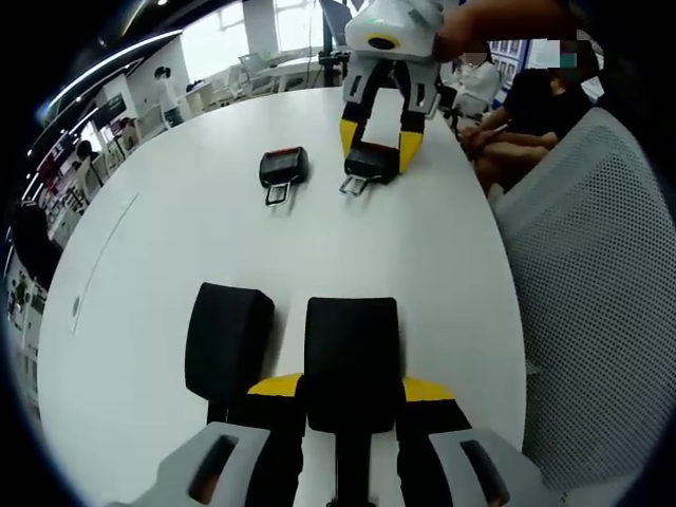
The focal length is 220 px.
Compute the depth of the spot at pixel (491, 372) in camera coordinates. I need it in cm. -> ~12.2 centimeters.
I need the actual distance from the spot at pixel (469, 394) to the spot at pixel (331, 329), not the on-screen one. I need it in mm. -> ~104 millimeters.
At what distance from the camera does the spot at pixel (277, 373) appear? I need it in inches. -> ~5.1 inches.
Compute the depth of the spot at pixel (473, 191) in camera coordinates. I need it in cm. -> ~21.3 centimeters.
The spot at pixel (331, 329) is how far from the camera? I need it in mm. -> ~110 millimeters.
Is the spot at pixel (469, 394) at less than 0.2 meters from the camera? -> Yes.
